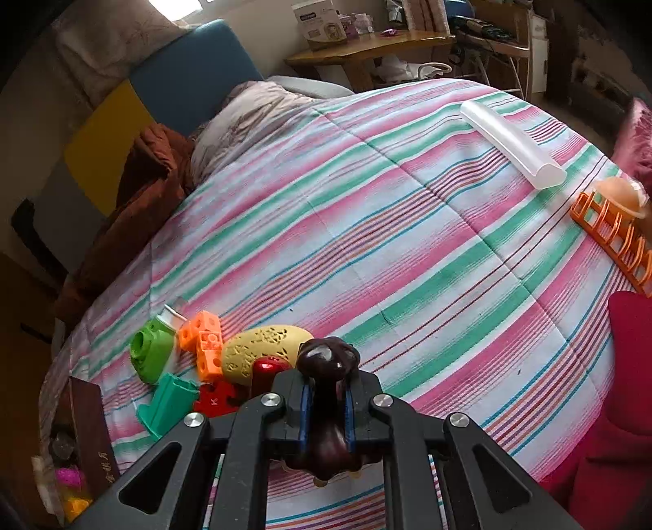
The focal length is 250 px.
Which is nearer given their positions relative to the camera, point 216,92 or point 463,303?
point 463,303

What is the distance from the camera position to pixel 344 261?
0.199 meters

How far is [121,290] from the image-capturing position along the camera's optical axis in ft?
1.021

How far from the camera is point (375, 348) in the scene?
0.160m

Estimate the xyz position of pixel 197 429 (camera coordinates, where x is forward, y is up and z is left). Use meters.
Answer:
(0.061, -0.044, 0.039)

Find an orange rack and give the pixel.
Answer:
(611, 237)

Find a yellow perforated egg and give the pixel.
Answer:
[259, 352]

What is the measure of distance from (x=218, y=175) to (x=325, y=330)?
0.317m

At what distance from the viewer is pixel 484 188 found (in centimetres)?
18.6

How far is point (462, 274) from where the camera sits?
0.160 metres

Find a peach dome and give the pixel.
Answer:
(622, 196)

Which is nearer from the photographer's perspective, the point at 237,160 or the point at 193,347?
the point at 193,347

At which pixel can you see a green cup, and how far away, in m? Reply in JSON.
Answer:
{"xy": [151, 355], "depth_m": 0.185}

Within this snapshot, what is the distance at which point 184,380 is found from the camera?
0.184m

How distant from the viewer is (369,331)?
0.548ft

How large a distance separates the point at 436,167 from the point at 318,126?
19.3cm

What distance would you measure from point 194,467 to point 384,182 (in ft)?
0.820

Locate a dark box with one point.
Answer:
[92,432]

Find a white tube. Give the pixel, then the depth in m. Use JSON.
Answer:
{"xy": [512, 143], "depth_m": 0.164}

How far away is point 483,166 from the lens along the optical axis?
0.643 ft

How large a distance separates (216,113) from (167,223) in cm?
57.3

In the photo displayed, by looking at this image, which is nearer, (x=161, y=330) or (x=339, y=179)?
(x=161, y=330)

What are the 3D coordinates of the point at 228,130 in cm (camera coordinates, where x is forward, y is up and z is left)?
(42.5, 32.4, 20.1)
